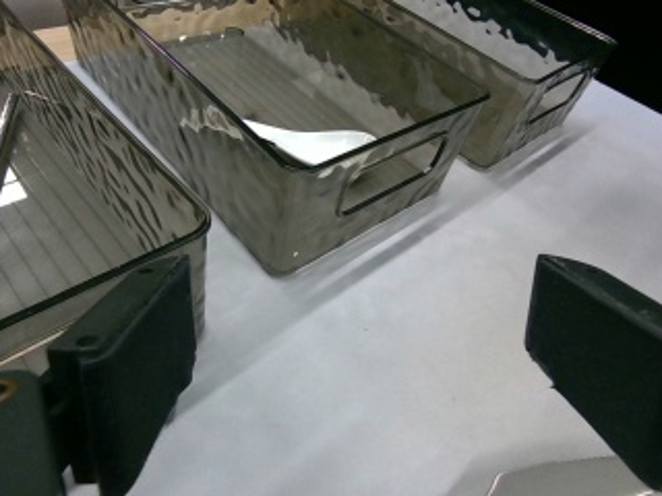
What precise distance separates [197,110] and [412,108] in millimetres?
153

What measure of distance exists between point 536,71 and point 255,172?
339 millimetres

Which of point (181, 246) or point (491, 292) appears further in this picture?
point (491, 292)

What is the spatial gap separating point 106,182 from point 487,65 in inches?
9.83

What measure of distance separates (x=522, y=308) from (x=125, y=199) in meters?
0.224

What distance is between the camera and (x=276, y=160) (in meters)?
0.189

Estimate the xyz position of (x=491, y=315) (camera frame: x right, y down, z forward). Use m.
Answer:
(0.090, 0.038, 0.254)

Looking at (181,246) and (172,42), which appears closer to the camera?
(181,246)

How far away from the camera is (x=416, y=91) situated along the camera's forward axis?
0.990 feet

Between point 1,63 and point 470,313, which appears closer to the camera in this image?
point 470,313

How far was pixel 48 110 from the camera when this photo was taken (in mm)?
251

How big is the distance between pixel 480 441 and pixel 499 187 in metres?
0.198

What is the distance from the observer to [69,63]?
336 mm

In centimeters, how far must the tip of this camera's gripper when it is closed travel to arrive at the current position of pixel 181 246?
6.9

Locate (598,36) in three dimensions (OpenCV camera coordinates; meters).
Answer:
(0.226, -0.179, 0.379)

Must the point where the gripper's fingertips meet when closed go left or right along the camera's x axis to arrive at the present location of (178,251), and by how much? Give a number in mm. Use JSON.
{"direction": "left", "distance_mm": 60}

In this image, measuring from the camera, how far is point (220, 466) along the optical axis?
17.7 centimetres

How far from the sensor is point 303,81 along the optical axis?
37.7cm

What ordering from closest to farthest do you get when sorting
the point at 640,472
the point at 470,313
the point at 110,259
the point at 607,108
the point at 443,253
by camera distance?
1. the point at 640,472
2. the point at 110,259
3. the point at 470,313
4. the point at 443,253
5. the point at 607,108

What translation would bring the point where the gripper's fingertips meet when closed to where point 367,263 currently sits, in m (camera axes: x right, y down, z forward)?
(0.012, 0.001, 0.148)

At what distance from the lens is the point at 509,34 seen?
428 millimetres

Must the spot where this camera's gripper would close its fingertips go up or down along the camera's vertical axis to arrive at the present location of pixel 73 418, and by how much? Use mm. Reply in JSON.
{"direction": "down", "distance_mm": 17}

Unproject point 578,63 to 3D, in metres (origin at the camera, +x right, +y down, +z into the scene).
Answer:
(0.182, -0.137, 0.330)

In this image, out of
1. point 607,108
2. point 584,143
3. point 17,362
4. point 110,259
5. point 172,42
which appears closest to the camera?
point 17,362

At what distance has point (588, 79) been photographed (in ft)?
1.249

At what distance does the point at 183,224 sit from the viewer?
177 millimetres

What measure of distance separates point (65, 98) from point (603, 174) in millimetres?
395
